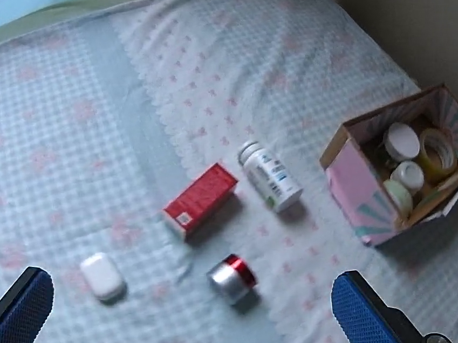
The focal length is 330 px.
(1) Give your best guess for how wide the red box at (204, 196) is. Report lengths in cm.
Solution: Roughly 4.6cm
(2) Please work out how wide the white pill bottle is. Report lengths in cm.
Solution: Roughly 5.0cm
(3) I want to know how far the cardboard box at (354, 177) is from the red box at (204, 196). Report lengths in cm.
Solution: Roughly 21.5cm
